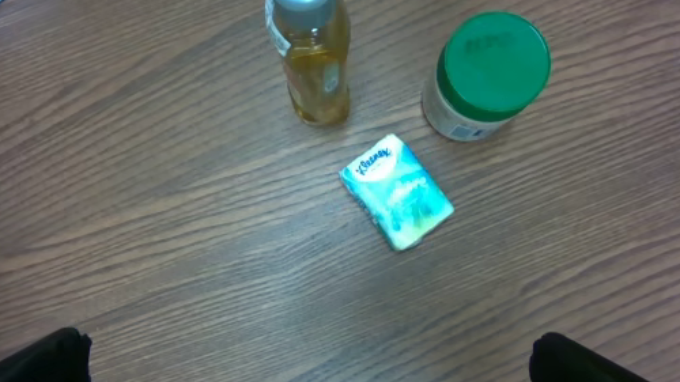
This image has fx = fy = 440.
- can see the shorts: False.
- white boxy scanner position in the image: Not visible.
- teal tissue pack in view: True.
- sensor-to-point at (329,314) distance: 340 mm.
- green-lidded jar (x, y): (487,72)
